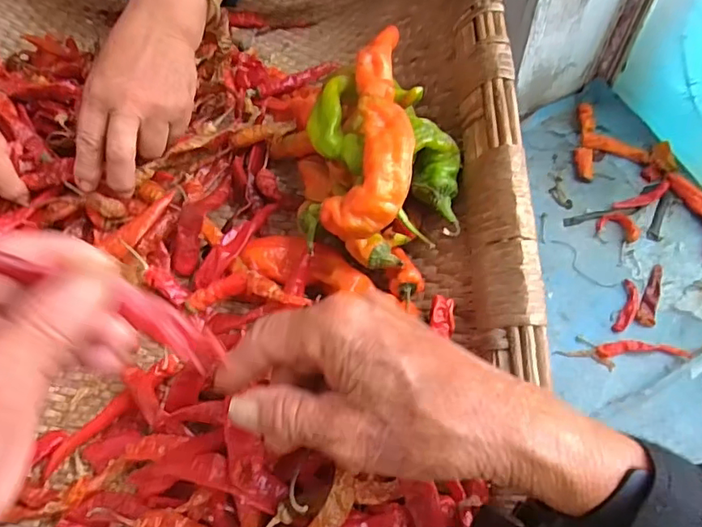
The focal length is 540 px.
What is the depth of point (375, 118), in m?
0.330
